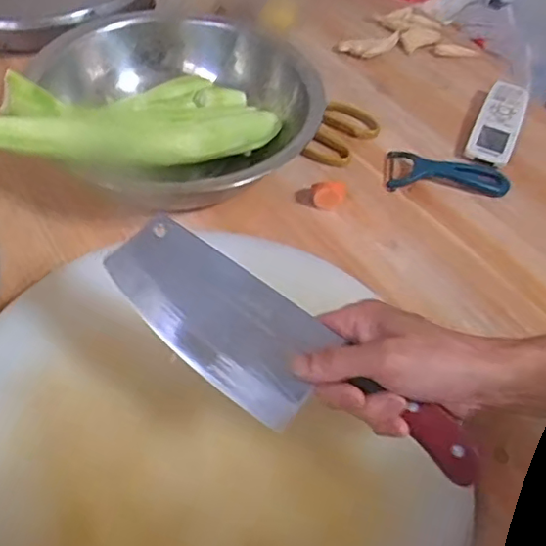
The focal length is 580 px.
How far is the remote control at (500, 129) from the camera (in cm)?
72.1
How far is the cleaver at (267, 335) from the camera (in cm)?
41.5
